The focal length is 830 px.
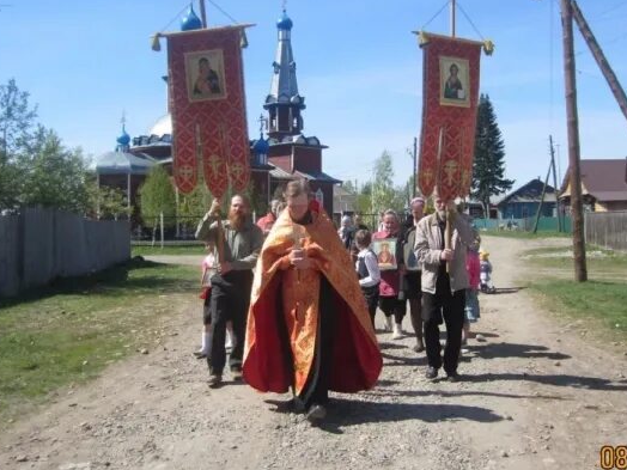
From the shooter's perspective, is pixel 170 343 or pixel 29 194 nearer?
pixel 170 343

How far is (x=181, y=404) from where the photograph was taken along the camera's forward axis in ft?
24.6

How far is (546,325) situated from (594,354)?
2.80 m

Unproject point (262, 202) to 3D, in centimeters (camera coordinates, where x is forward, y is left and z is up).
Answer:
(6002, 368, 235)

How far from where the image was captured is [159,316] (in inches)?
578

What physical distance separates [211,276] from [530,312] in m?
7.80

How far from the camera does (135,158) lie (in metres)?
62.8

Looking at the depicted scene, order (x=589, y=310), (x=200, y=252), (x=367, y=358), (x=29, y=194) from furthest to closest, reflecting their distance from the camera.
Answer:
(x=200, y=252), (x=29, y=194), (x=589, y=310), (x=367, y=358)

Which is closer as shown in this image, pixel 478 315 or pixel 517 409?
pixel 517 409

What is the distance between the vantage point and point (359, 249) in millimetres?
10659

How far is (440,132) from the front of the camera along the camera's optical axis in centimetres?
958

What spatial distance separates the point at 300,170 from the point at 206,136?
6753 cm

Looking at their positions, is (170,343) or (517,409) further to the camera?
(170,343)

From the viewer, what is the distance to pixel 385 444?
5963 millimetres

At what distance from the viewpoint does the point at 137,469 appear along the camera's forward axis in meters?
5.59

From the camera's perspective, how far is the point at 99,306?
15956 millimetres

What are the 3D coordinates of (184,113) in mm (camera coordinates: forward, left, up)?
(9597, 1495, 1420)

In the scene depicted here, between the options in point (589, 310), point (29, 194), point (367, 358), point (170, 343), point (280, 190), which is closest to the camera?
point (367, 358)

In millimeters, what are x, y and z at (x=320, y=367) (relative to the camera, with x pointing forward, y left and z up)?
(6745, -54, -1071)

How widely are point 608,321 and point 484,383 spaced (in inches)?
211

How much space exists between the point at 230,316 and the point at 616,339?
18.4 ft

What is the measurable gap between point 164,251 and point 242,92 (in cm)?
3513

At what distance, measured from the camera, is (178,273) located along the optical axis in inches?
1015
